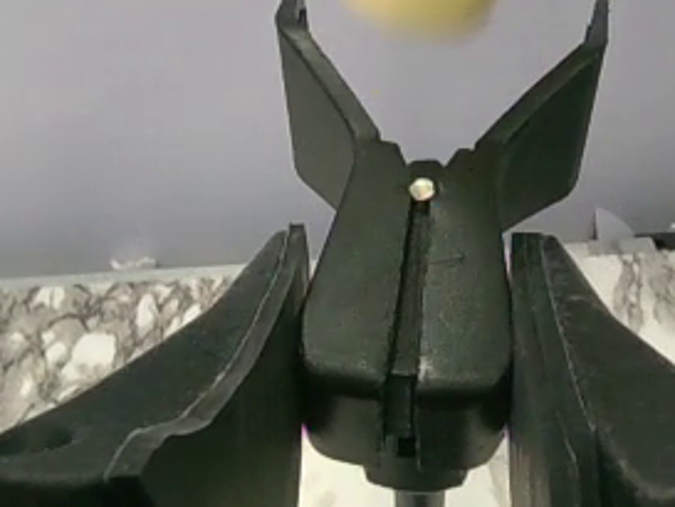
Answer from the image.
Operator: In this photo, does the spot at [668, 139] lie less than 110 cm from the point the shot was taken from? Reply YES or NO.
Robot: YES.
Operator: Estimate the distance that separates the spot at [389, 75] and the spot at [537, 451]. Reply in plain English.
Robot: I get 40.5 cm.
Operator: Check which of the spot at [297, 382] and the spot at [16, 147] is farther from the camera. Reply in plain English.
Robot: It would be the spot at [16, 147].
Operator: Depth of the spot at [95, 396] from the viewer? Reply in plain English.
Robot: 9.1 cm or so.
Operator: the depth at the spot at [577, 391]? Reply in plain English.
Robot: It's roughly 8.6 cm from the lens.
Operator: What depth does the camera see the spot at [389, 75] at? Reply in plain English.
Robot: Close to 48.4 cm.
